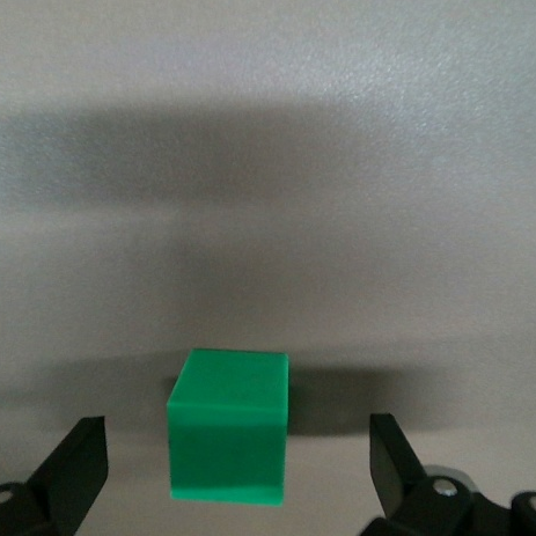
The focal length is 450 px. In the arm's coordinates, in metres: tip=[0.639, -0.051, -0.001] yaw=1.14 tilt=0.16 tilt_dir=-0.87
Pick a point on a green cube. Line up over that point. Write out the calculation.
Green cube: at (230, 397)
Spot straight below the gripper: (238, 423)
Offset right in the picture ≈ 0.001 m
Offset up in the picture ≈ 0.026 m
Picture right, in the arm's axes = (cos(yaw), sin(yaw)) = (cos(1.14), sin(1.14)) = (0.418, 0.909)
Picture up, in the arm's axes = (-sin(yaw), cos(yaw)) = (-0.909, 0.418)
Move = offset right * picture right + offset up * picture up = 0.001 * (0.418, 0.909) + 0.026 * (-0.909, 0.418) = (-0.023, 0.012) m
Target = tip + move = (0.639, -0.051) + (-0.023, 0.012) = (0.616, -0.039) m
Length of the move = sqrt((-0.023)^2 + 0.012^2) = 0.026 m
Lined up before moving (within 0.02 m)? 0.026 >= 0.02, so no
